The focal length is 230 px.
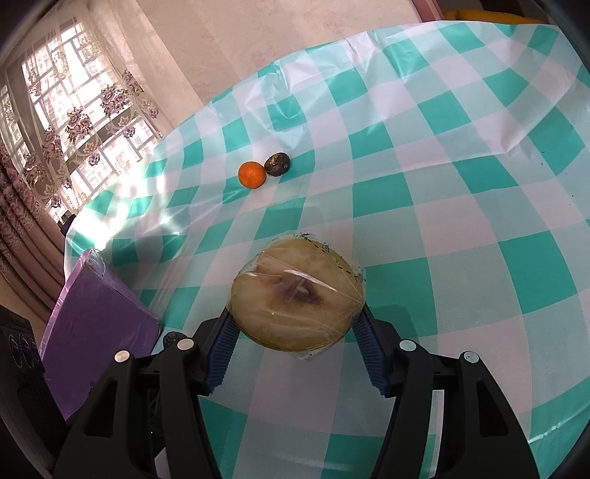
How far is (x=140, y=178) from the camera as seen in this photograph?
421 millimetres

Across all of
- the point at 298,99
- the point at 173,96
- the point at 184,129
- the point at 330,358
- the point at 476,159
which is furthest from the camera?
the point at 173,96

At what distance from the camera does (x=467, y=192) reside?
152mm

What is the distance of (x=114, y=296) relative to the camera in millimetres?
174

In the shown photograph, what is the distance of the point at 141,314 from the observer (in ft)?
0.652

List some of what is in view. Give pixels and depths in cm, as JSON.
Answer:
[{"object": "dark fruit", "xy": [277, 163], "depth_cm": 32.8}]

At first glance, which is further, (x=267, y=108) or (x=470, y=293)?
(x=267, y=108)

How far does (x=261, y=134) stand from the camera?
35.9 cm

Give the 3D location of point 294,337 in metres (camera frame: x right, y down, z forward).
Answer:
(-0.001, 0.040, 0.093)

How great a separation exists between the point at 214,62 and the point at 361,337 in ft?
3.517

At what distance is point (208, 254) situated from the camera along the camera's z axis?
0.928 ft

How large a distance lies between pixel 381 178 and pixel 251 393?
227 millimetres

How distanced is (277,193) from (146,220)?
25.8cm

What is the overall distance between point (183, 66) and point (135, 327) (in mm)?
924

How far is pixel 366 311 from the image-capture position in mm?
98

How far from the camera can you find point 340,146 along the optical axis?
297 mm

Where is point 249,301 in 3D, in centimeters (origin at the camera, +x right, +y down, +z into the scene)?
(-2.2, 2.7, 10.2)

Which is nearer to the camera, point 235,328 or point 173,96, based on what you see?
point 235,328
